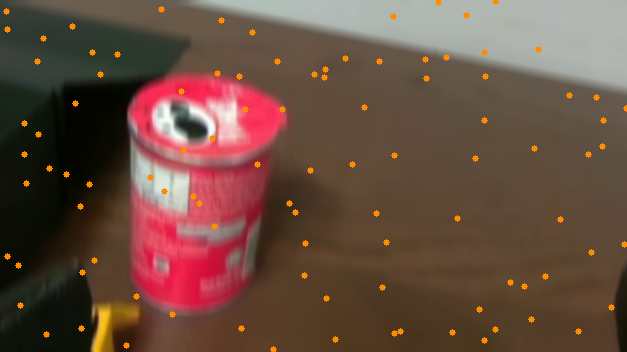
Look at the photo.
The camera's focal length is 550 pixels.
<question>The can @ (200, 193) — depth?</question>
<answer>23.8 cm</answer>
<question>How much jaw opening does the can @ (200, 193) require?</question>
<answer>6.1 cm</answer>
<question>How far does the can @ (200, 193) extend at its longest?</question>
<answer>11.9 cm</answer>
